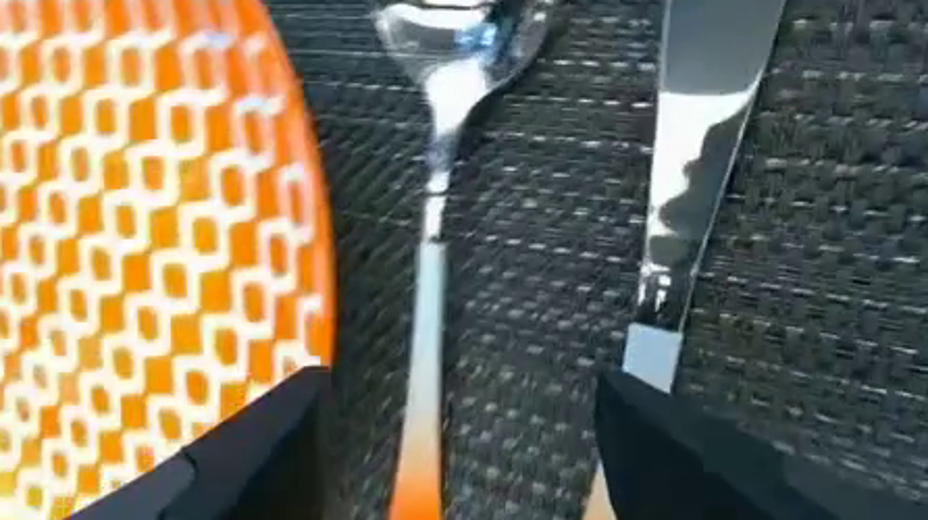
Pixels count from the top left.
Along where the gripper points, the separation between its tips and the spoon seen at (442,32) is 4 cm.
In the eye-in-hand camera, the up/down gap between the gripper's aim and the spoon seen at (442,32) is 6 cm up.
